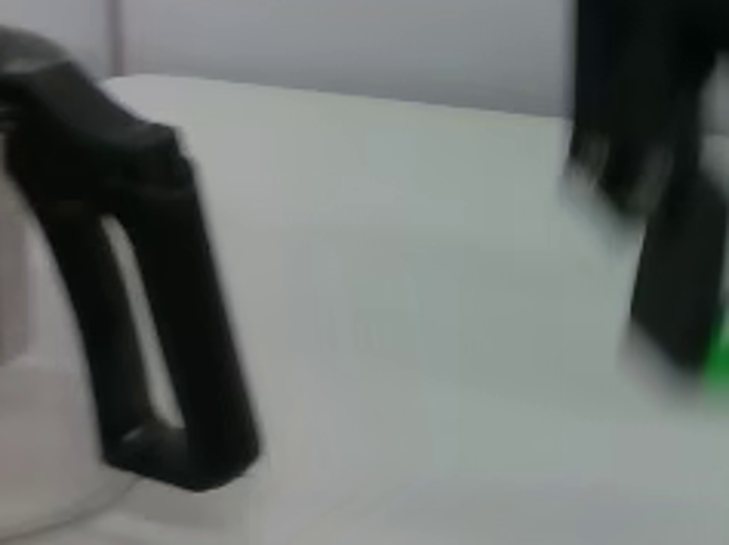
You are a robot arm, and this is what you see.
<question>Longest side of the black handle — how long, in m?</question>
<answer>0.111</answer>
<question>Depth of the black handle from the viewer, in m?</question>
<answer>0.441</answer>
